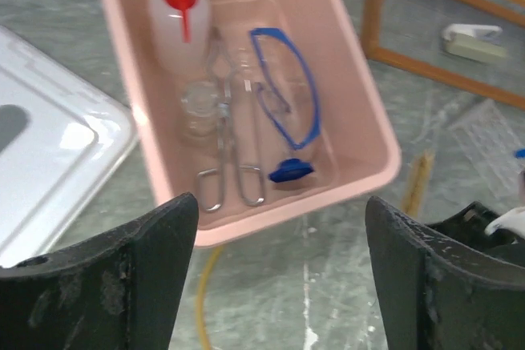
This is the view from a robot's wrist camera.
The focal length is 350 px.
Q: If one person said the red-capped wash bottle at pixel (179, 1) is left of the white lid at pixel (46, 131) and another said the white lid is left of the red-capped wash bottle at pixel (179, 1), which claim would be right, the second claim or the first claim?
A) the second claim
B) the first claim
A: A
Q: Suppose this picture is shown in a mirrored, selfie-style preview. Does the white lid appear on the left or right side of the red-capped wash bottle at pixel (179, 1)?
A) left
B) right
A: B
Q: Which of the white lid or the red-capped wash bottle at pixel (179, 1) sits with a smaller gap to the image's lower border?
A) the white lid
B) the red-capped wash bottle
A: A
